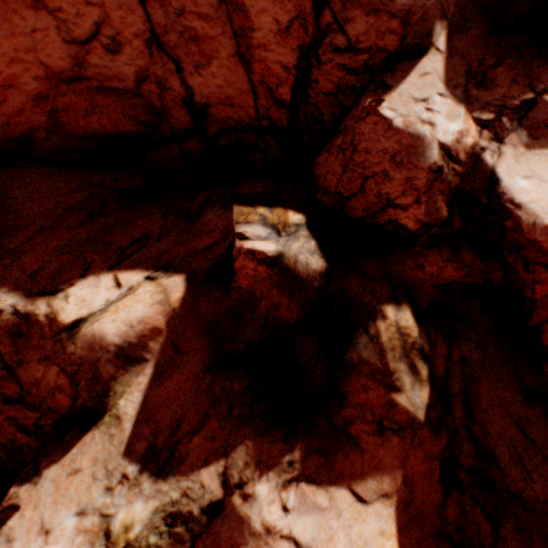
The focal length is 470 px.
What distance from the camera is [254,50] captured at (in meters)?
17.5

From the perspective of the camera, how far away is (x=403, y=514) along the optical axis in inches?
496

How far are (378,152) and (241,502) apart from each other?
10744 millimetres

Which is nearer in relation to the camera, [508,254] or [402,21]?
[508,254]

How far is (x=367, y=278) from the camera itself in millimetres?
14296

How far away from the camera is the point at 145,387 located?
14.6 metres

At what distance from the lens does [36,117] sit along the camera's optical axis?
1954 cm

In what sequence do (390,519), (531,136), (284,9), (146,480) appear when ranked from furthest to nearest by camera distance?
(284,9)
(531,136)
(146,480)
(390,519)

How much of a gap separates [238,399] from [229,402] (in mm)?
274

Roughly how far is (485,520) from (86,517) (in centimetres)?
991

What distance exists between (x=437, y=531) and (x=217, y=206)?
1139 cm

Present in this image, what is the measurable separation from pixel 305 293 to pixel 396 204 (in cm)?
405

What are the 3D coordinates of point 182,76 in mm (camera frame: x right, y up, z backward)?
(-3767, 8238, -18895)

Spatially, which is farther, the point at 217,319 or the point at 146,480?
the point at 217,319

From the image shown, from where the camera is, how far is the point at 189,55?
60.3ft

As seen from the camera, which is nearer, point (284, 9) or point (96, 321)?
point (96, 321)

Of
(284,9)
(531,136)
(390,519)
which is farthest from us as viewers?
(284,9)

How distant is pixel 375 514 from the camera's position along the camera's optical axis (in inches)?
498

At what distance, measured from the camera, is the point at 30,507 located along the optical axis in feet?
43.9

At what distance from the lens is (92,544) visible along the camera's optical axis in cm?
1279

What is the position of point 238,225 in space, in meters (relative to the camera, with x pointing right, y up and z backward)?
(-1.07, 1.58, -14.70)

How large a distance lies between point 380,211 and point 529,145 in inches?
222

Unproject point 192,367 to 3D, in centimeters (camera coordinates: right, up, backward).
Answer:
(-243, -273, -1505)
